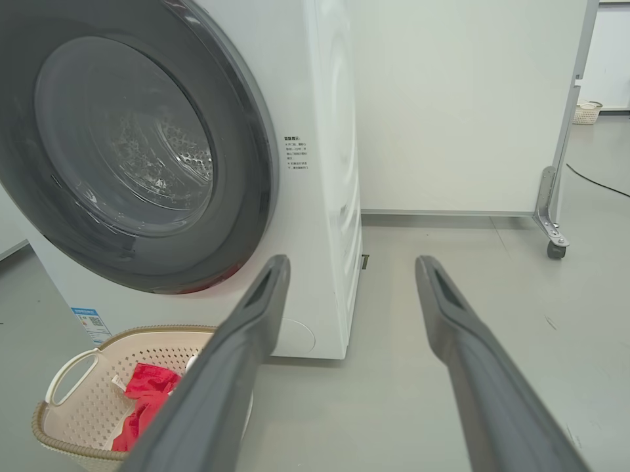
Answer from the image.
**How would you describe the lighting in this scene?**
Bright and even

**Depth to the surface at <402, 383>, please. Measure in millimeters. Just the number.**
596

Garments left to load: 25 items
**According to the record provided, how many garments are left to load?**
There are 25 items left to load.

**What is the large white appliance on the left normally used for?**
It is normally used for washing clothes and other laundry.

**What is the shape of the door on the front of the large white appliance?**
Round

